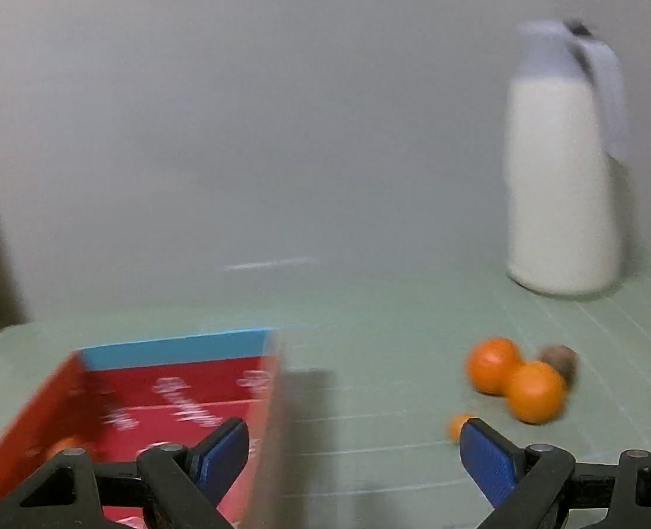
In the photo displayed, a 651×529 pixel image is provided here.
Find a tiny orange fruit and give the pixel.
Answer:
[458, 424]

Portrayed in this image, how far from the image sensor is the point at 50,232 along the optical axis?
21.39 inches

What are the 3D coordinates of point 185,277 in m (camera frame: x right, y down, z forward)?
(-0.179, 0.013, 0.543)

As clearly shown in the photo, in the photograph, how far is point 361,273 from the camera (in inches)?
20.11

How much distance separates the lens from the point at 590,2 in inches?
15.11

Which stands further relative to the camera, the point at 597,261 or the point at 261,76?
the point at 261,76

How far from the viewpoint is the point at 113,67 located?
46.7cm

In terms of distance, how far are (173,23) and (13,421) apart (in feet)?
1.464

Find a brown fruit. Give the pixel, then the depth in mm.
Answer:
(563,358), 248 mm

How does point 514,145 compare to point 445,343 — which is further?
point 514,145

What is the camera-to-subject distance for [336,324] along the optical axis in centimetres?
39.8

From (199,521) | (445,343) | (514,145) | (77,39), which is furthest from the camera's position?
(77,39)

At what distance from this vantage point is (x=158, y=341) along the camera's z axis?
11.43 inches

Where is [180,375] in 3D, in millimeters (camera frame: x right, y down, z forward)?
(-104, 77, 295)

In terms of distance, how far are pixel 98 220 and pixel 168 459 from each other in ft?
1.733

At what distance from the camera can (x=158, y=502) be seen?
0.232 feet

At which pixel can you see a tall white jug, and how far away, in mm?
(565, 172), 335 mm

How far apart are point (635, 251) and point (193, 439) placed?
534 millimetres

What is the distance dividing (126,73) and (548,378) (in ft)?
1.774

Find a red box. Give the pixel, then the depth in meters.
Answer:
[80, 379], 0.284 meters

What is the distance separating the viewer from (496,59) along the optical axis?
425mm
